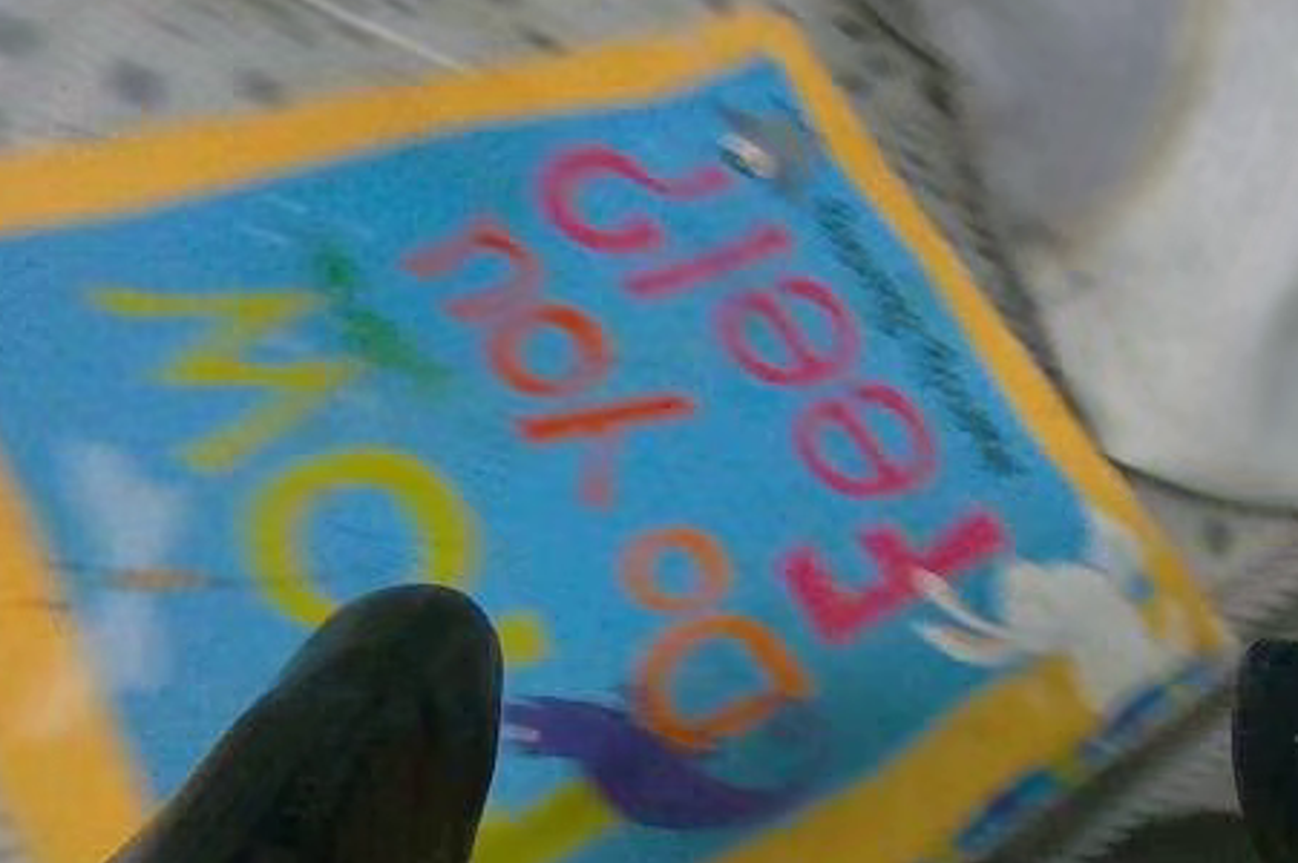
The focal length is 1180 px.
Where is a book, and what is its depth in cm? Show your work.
Position in the image: (732, 453)
Edges: (15, 825), (902, 184)
Size in the image = sqrt((902 - 15)^2 + (825 - 184)^2) = 1094 px
True size: about 18.0 cm
Depth = focal length * true size / size in the image = 1180 * 18.0 / 1094 = 19.4 cm
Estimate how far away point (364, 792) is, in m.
0.071
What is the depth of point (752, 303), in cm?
20.6
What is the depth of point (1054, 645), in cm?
20.3
